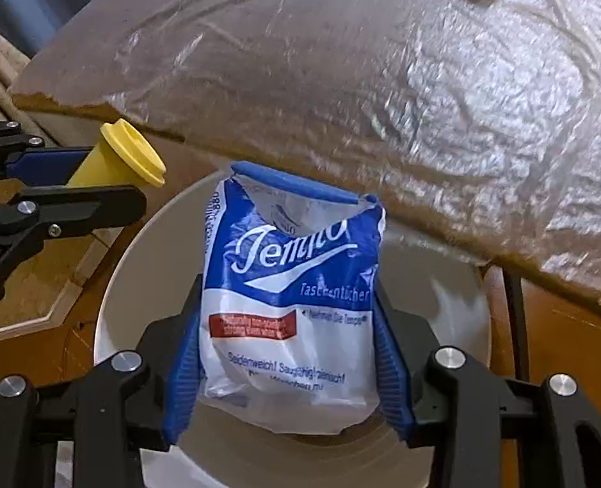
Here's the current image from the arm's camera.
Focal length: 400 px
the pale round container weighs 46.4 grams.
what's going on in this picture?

a black and blue gripper is holding a packet over a pale round container, with a yellow object off to the left and a sheet of clear plastic behind.

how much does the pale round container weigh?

it weighs 46.4 grams.

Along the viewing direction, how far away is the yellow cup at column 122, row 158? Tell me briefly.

5.9 inches, roughly.

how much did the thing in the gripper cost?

can't tell from the photo

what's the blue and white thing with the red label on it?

it's a packet of tempo tissues.

